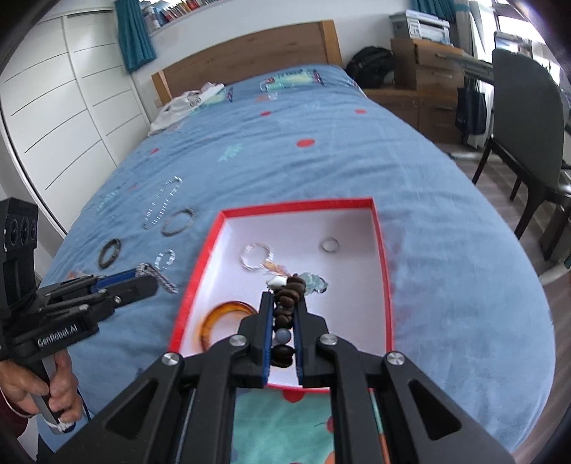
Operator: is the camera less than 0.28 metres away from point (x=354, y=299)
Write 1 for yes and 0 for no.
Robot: 1
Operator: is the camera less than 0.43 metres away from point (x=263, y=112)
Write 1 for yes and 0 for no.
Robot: 0
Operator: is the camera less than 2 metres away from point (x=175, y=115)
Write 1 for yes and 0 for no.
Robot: 1
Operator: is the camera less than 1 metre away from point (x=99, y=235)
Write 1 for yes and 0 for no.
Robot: 1
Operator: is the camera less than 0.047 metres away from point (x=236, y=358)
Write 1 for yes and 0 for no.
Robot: 0
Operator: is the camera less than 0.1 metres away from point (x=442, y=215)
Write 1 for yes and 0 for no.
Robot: 0
